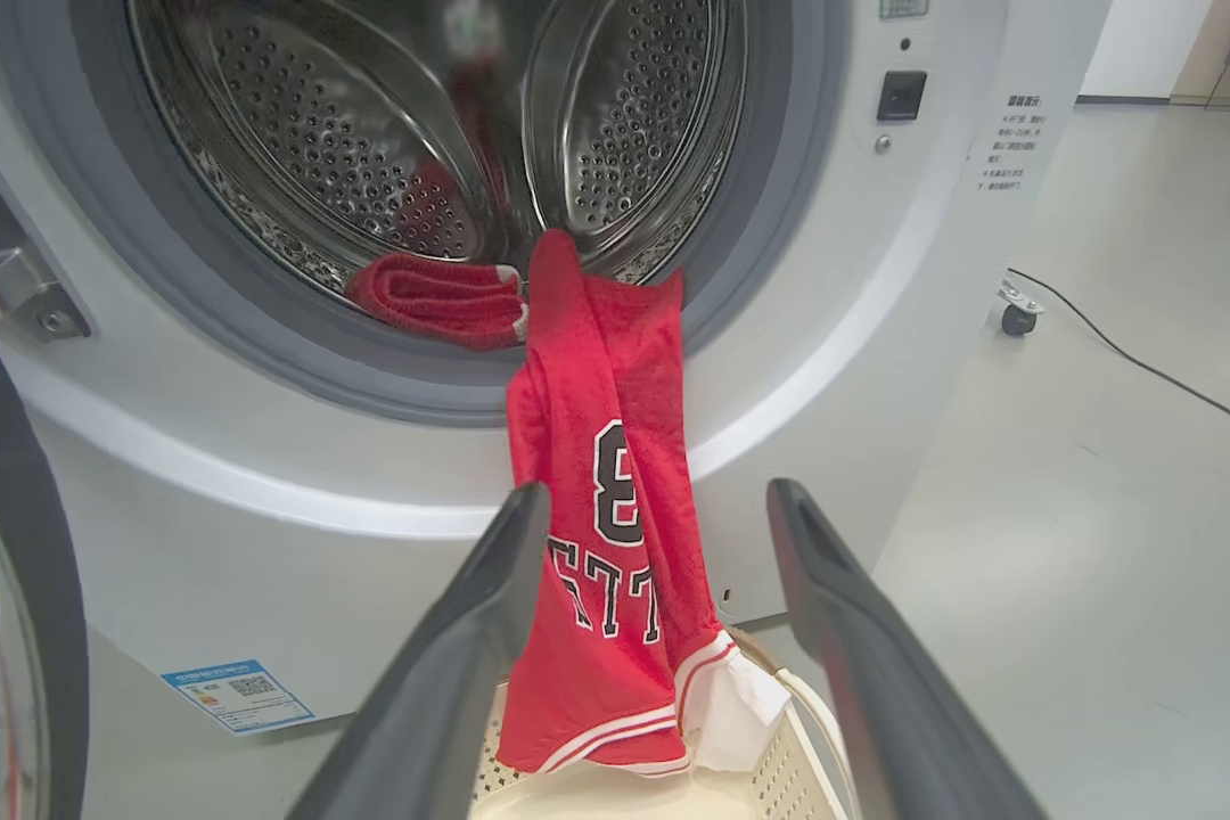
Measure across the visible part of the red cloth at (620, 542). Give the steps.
True size ≈ 28.4 cm
Edges: (614, 764), (627, 285)
Size in pixels = sqrt((627 - 614)^2 + (764 - 285)^2) = 479 px
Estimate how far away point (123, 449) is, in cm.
22.1
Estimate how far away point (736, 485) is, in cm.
34.0
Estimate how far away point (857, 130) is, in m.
0.250
